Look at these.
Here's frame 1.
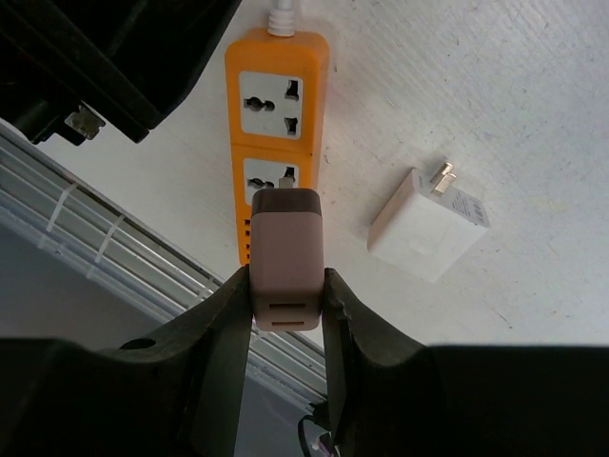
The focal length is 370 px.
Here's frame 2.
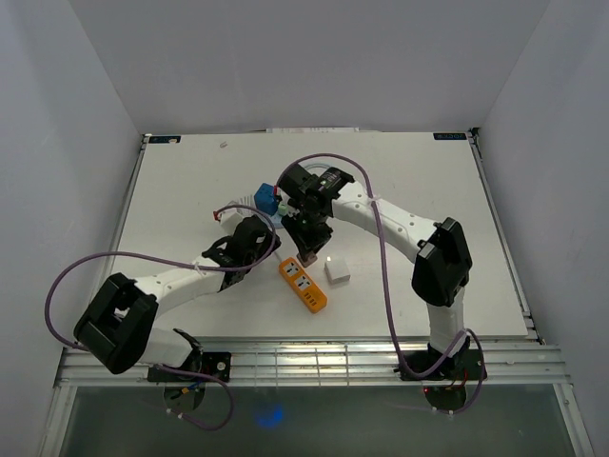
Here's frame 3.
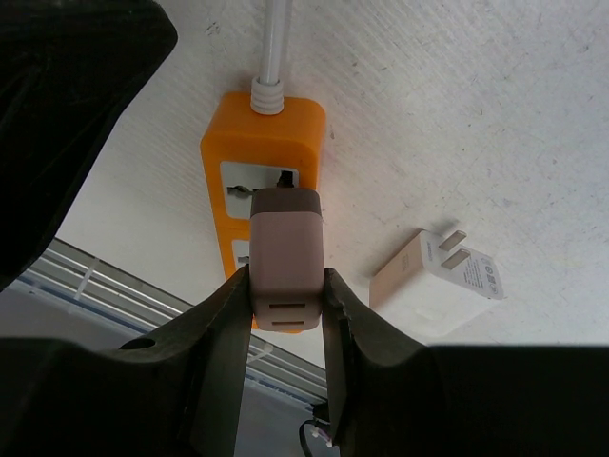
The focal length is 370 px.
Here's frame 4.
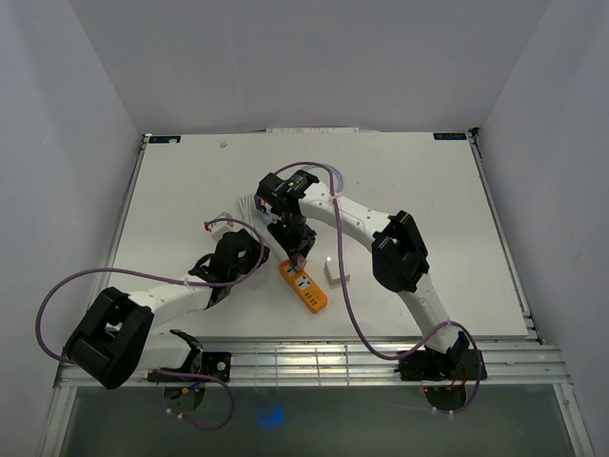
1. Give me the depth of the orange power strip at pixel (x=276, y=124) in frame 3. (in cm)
14.9 cm
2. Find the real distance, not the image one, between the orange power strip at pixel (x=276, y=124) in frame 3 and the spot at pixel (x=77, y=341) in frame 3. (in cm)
38.5 cm
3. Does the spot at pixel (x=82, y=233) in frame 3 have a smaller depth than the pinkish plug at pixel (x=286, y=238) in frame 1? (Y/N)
N
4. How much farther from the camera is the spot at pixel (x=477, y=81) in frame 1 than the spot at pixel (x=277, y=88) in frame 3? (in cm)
4.6 cm
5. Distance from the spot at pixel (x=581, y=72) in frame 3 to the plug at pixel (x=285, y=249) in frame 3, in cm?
13.0 cm
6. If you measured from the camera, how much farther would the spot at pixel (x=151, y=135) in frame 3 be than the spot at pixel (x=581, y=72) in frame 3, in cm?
4.9 cm
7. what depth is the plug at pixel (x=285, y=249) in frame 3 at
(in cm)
12.9 cm
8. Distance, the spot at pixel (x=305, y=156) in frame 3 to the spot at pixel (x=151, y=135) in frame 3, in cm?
9.0 cm
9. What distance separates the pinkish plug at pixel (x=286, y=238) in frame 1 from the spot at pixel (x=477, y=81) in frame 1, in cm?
14.6 cm
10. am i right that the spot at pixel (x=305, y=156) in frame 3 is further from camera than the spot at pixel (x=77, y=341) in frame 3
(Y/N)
N
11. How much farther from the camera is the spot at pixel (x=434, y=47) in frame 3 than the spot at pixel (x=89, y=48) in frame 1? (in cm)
6.1 cm
